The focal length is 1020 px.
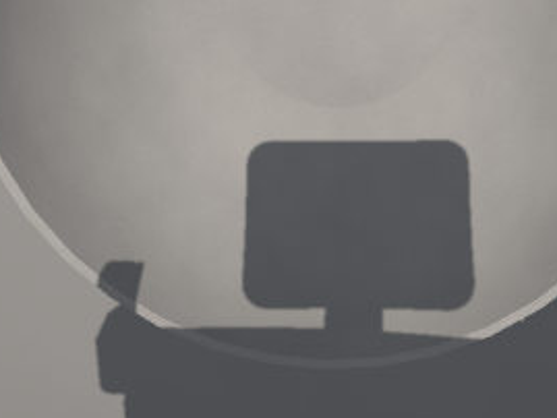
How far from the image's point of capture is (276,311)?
297 mm

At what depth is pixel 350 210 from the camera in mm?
317

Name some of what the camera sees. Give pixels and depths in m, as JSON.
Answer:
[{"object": "bowl", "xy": [330, 94], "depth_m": 0.319}]

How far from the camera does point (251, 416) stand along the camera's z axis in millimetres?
377

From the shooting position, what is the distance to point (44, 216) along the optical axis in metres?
0.273

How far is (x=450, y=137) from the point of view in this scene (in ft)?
1.026

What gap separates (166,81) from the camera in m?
0.313

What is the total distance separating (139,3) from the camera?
0.304 meters

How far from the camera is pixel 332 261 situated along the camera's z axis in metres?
0.309
